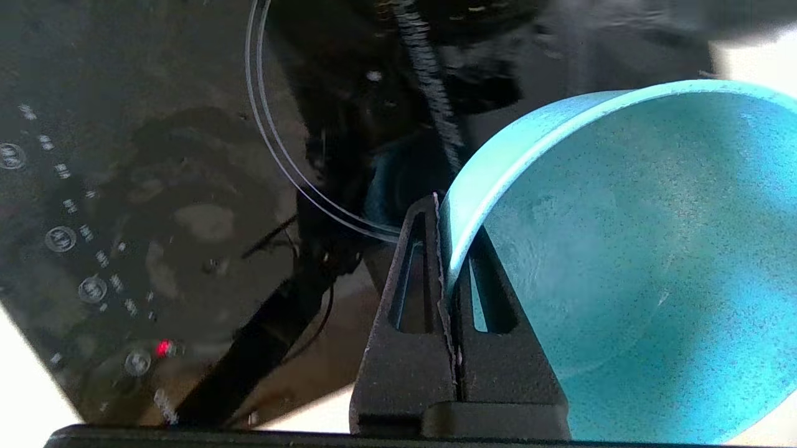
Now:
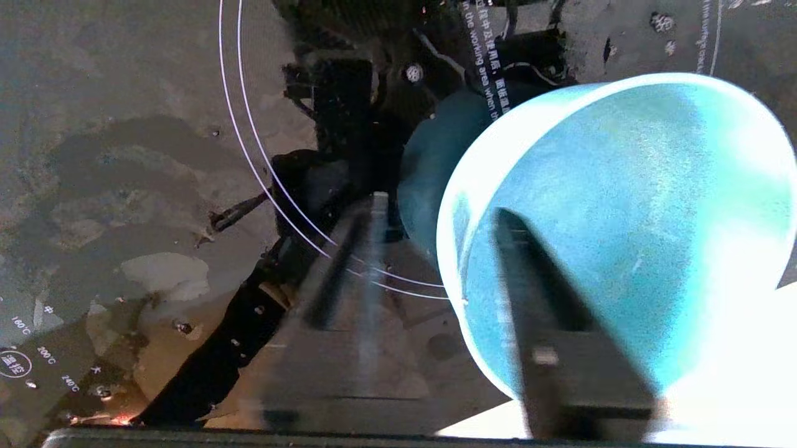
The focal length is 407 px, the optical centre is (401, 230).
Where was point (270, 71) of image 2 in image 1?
[279, 77]
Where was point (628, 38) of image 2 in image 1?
[524, 53]
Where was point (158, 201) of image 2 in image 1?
[202, 166]
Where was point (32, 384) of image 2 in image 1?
[106, 301]
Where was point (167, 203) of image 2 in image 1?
[207, 167]
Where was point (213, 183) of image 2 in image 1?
[239, 152]
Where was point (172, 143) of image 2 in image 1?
[214, 124]
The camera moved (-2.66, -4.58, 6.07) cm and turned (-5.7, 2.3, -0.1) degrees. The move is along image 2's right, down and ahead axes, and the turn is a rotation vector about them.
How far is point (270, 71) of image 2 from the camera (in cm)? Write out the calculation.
Match in image 1: (279, 77)
Lens distortion: small
Corrected for the turn = (279, 77) rotated by (5.7, -2.3, 0.1) degrees = (255, 26)
Disparity in y = 26 - 71 = -45 px
Pixels from centre = 26 - 230 = -204 px
Depth = (focal length * move down - pixels from centre * move ahead) / disparity = (407 * (-4.58) - (-204) * 6.07) / (-45) = (-1864.06 - (-1238.28)) / (-45) = -625.78 / (-45) = 13.9 cm
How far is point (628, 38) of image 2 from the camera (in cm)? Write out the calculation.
Match in image 1: (524, 53)
Lens distortion: small
Corrected for the turn = (524, 53) rotated by (5.7, -2.3, 0.1) degrees = (512, 5)
Disparity in x = 512 - 628 = -116 px
Pixels from centre = 512 - 401 = 111 px
Depth = (focal length * move right - pixels from centre * move ahead) / disparity = (407 * (-2.66) - 111 * 6.07) / (-116) = (-1082.62 - 673.77) / (-116) = -1756.39 / (-116) = 15.1 cm
